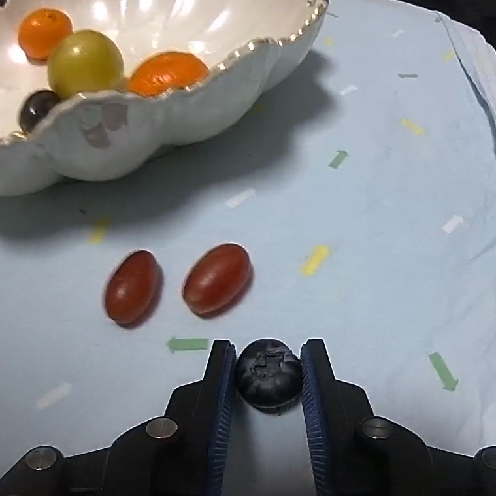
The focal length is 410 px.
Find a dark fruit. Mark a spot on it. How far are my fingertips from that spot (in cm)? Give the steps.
Where the fingertips would meet: at (269, 358), depth: about 12.9 cm
Dark fruit: at (266, 375), depth: about 11.7 cm
Ahead = object depth - fingertip depth = 11.7 - 12.9 = -1.2 cm
Right of the fingertips: about -0.1 cm
Down from the fingertips: about 0.2 cm
Straight-line distance = sqrt(ahead^2 + right^2 + down^2) = sqrt((-1.2)^2 + (-0.1)^2 + 0.2^2) = 1.2 cm
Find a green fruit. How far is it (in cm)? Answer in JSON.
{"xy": [85, 63], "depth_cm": 19.3}
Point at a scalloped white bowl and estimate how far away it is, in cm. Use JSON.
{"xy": [252, 21], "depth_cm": 24.6}
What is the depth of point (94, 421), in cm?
11.9
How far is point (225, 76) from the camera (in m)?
0.136
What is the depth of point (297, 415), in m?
0.122
